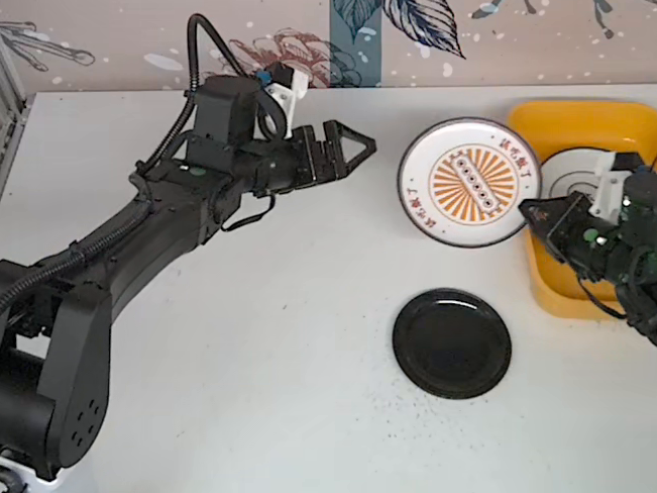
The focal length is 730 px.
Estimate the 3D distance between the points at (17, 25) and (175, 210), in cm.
68.3
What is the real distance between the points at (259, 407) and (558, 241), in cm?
40.8
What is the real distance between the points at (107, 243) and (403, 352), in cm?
47.6
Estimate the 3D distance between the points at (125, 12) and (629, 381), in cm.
88.4
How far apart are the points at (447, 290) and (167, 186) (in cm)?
46.6
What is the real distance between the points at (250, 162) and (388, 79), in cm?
53.3
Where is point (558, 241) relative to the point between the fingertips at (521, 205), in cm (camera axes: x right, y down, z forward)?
1.5, 3.3, -9.9
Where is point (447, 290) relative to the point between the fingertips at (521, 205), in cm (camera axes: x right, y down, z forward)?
-7.6, 12.1, 9.1
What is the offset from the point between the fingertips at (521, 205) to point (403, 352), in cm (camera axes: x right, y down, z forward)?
-14.4, 18.3, 1.3
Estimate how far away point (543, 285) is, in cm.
91.8
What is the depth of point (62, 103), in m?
1.232
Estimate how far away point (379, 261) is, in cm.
98.4
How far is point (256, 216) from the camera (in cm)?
78.9
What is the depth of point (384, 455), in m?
0.860
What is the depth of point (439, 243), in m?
0.895
